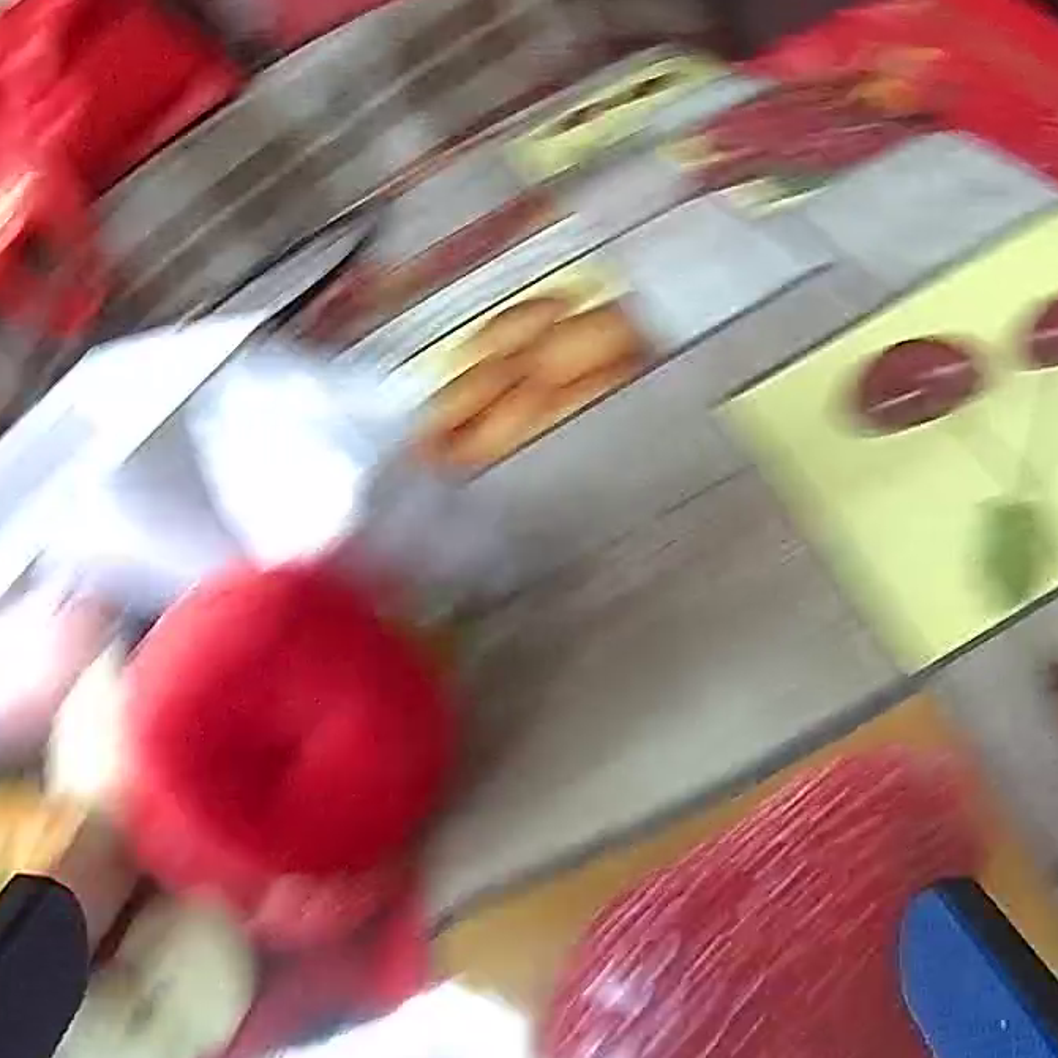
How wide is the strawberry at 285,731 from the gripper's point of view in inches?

2.5 inches

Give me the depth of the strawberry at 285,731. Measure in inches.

6.8 inches

